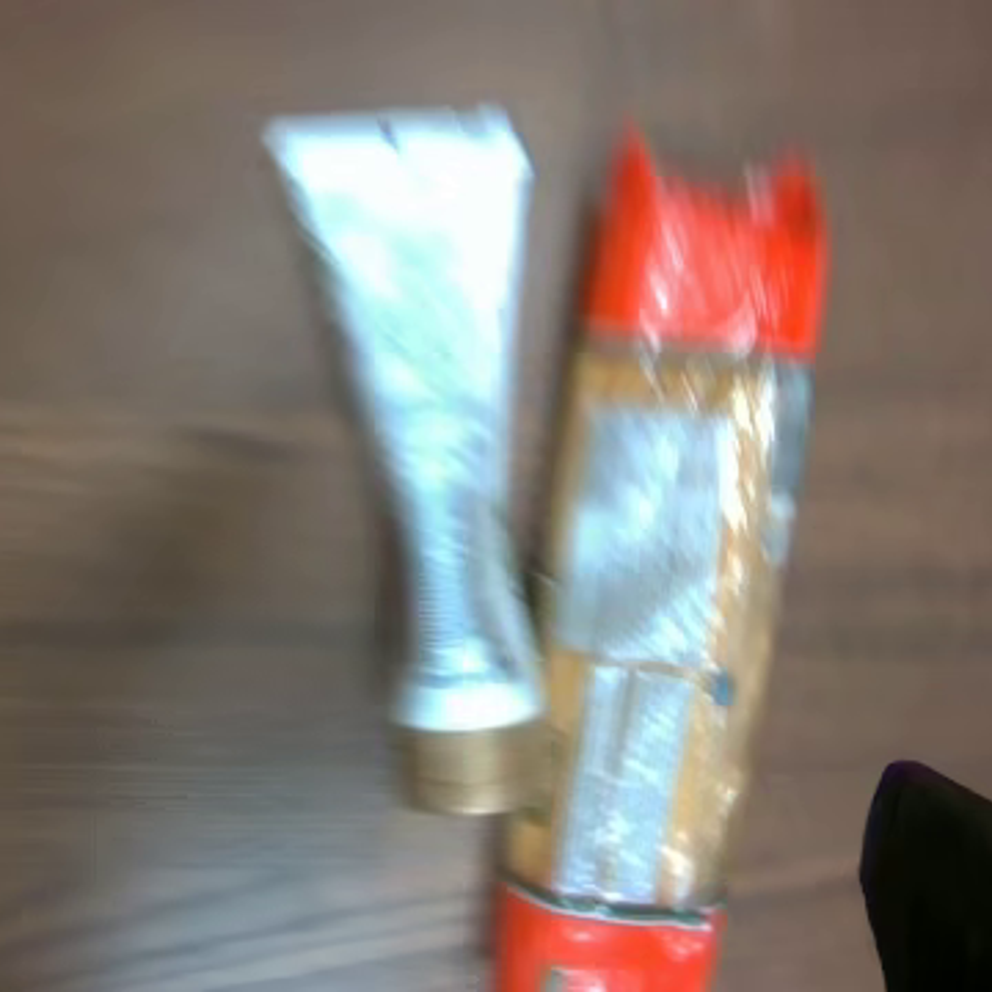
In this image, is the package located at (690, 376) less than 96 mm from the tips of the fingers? nope
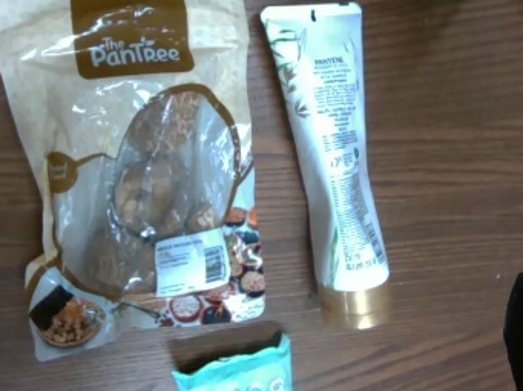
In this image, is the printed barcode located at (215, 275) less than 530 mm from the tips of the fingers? yep
